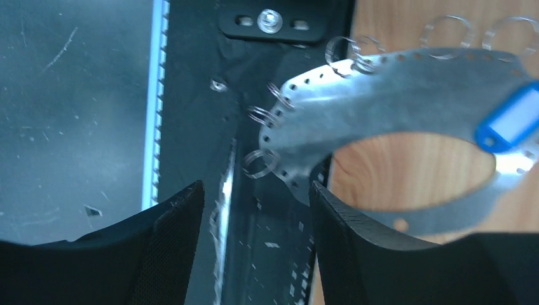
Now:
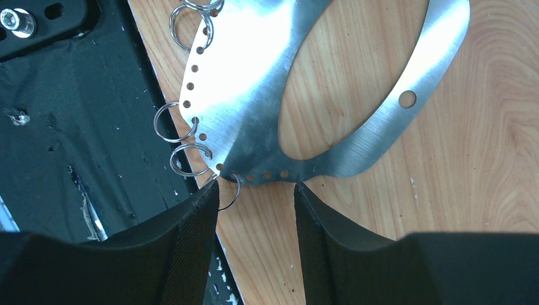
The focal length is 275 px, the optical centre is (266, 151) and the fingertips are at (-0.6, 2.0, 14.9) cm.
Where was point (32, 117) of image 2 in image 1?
[228, 89]
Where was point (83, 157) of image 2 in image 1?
[247, 136]
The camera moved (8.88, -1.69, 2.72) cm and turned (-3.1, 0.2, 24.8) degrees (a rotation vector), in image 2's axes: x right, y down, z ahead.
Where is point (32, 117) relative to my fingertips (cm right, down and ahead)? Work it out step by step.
Same point in image 1: (228, 89)
Lens distortion: small
Without the rotation = (228, 89) rotated by (3.1, -0.2, -24.8) degrees = (201, 96)
Parallax in x = 201 − 32 = 169 px
Pixels from centre = 201 − 266 = -65 px
Depth = (focal length × move right − pixels from centre × move ahead) / parallax = (275 × 8.88 − (-65) × 2.72) / 169 = (2442 − (-176.8)) / 169 = 2618.8 / 169 = 15.5 cm
Right of the camera ≈ -13.4 cm
Down from the camera ≈ -1.9 cm
Offset = (right, down, depth) − fingertips = (-13.4, -1.9, 15.5) − (-0.6, 2.0, 14.9) = (-12.8, -3.9, 0.6) cm
If I closed now, would that point be between the fingertips? no
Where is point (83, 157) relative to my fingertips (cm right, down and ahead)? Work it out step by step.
Same point in image 1: (247, 136)
Lens distortion: small
Without the rotation = (247, 136) rotated by (3.1, -0.2, -24.8) degrees = (238, 131)
Parallax in x = 238 − 83 = 155 px
Pixels from centre = 238 − 266 = -28 px
Depth = (focal length × move right − pixels from centre × move ahead) / parallax = (275 × 8.88 − (-28) × 2.72) / 155 = (2442 − (-76.16)) / 155 = 2518.16 / 155 = 16.2 cm
Right of the camera ≈ -10.9 cm
Down from the camera ≈ 0.4 cm
Offset = (right, down, depth) − fingertips = (-10.9, 0.4, 16.2) − (-0.6, 2.0, 14.9) = (-10.3, -1.6, 1.3) cm
If I closed now, would that point be between the fingertips? no
